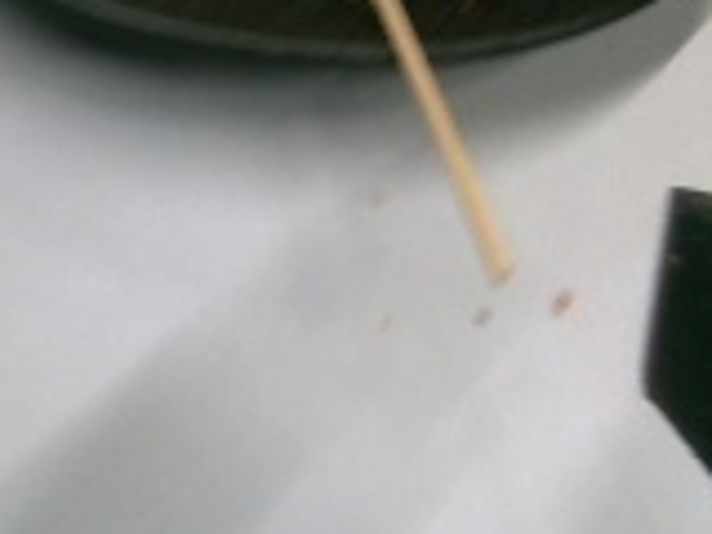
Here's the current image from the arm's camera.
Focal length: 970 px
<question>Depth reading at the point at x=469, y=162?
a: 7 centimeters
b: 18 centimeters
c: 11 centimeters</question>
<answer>b</answer>
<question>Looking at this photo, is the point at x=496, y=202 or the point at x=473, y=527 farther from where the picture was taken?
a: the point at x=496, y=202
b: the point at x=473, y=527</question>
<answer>a</answer>
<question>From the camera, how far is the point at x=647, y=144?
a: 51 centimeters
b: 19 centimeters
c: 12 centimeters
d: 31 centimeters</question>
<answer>b</answer>
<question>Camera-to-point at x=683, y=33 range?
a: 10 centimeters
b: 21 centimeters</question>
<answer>b</answer>
